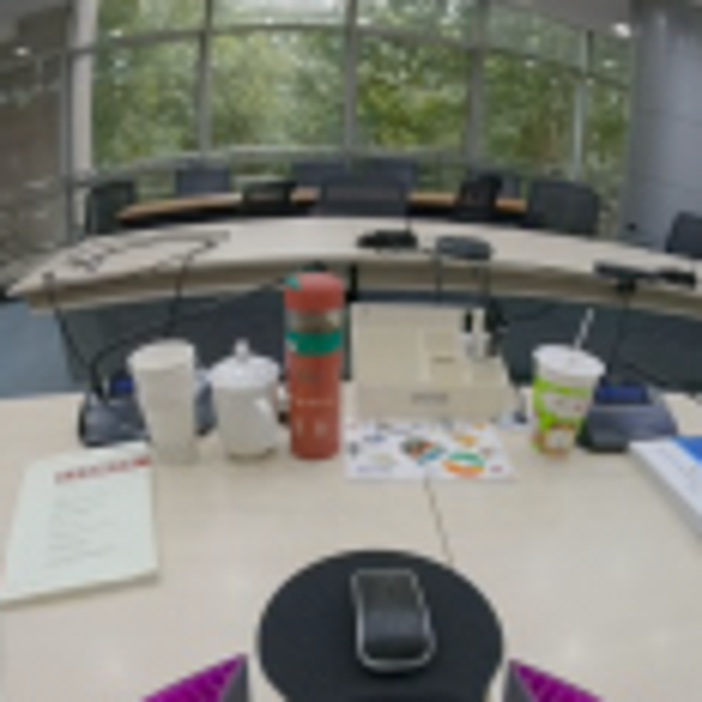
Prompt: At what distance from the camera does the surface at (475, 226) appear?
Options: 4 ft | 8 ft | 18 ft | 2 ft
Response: 8 ft

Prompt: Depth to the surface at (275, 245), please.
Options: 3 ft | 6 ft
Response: 6 ft

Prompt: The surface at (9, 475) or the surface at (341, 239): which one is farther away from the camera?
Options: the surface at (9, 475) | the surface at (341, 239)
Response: the surface at (341, 239)

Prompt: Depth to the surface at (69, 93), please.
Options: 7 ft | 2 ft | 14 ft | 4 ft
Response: 14 ft

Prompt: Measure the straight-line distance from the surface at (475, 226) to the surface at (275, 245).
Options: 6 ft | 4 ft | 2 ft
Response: 4 ft

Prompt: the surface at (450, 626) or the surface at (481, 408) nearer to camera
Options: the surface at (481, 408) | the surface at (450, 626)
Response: the surface at (450, 626)

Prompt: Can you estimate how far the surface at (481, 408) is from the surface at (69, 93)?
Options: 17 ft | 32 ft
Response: 17 ft

